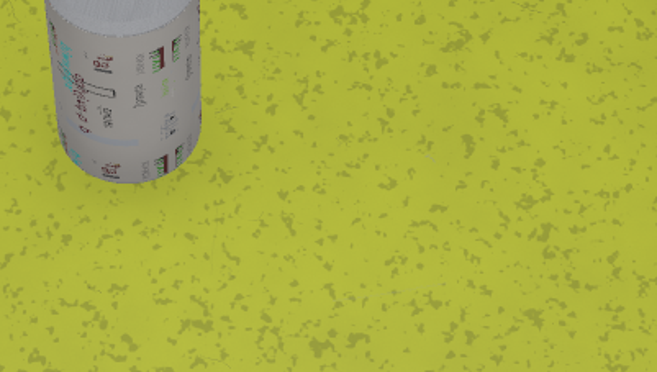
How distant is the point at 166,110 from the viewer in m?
1.065

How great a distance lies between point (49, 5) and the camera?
1.019 m

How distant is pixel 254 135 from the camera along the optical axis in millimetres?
1126

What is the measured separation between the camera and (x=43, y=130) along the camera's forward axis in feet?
3.684

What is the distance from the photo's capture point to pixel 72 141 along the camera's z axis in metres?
1.093

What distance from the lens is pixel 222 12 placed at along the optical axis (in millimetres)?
1163

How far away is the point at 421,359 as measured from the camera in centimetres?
106.6
